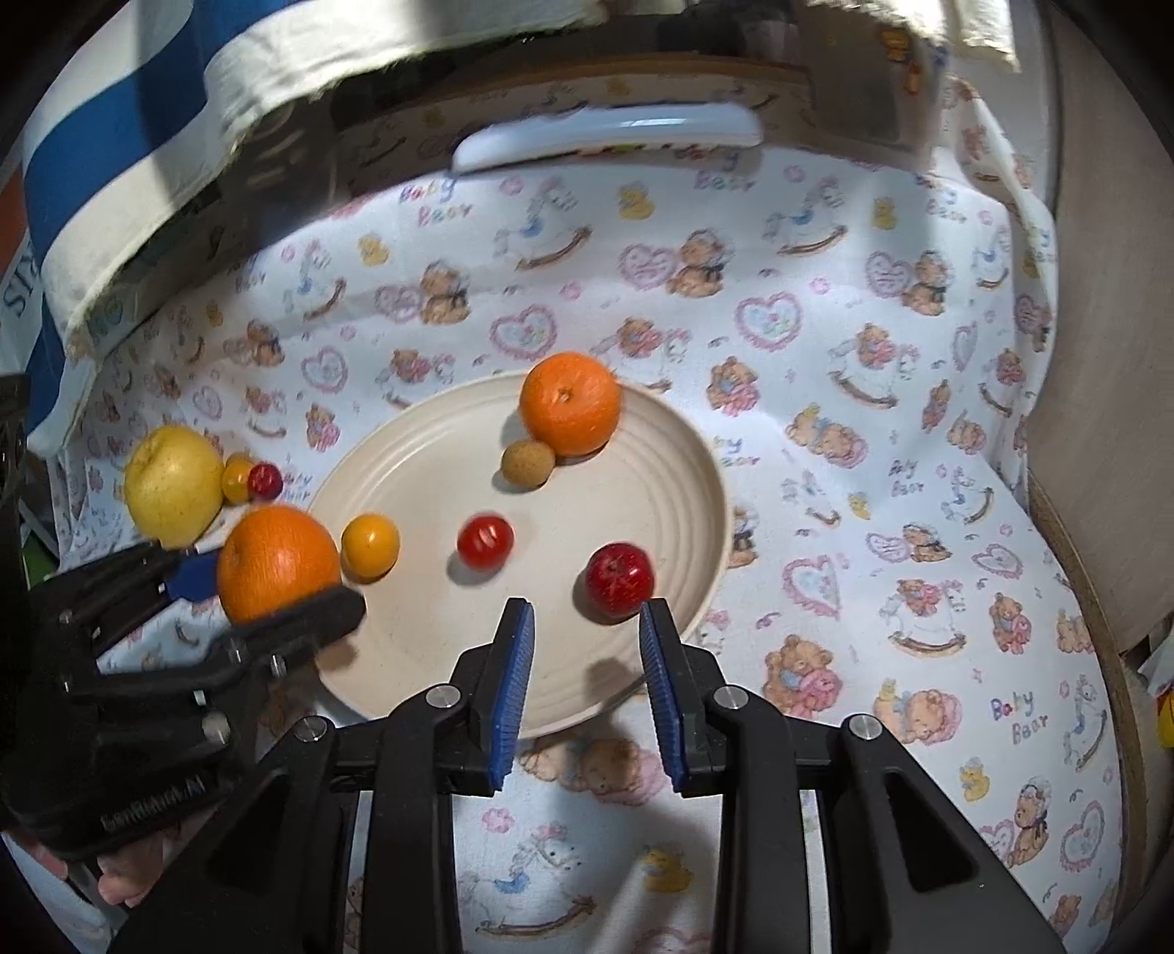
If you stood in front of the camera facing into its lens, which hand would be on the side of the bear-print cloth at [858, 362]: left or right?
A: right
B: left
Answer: B
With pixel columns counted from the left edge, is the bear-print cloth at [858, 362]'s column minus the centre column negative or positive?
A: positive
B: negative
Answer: A
